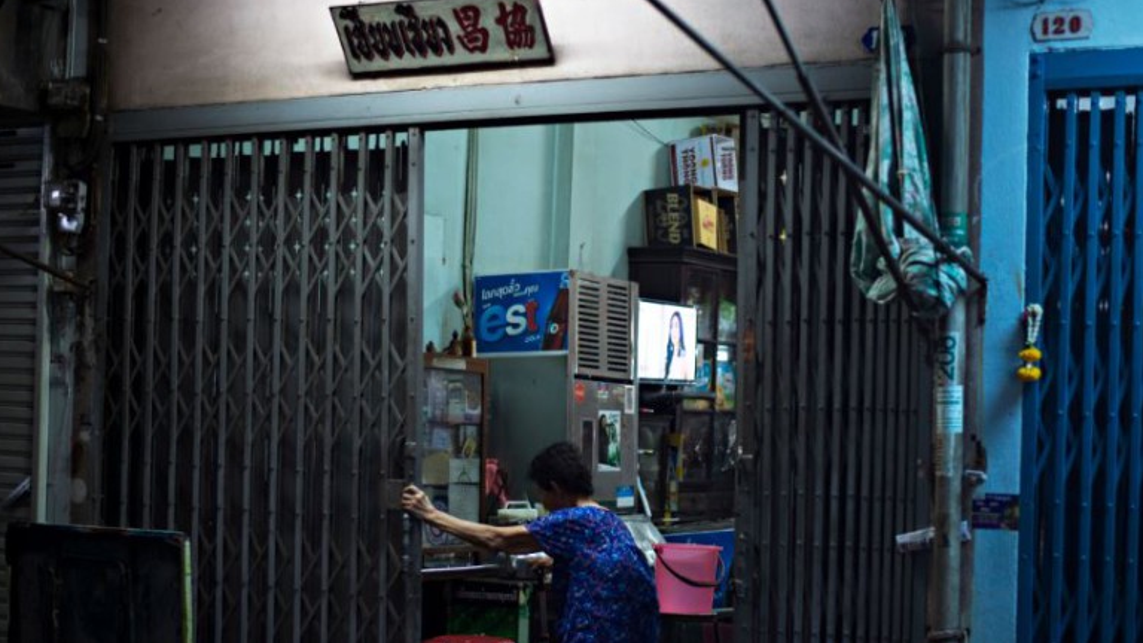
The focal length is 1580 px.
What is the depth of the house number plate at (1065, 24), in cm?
561.7
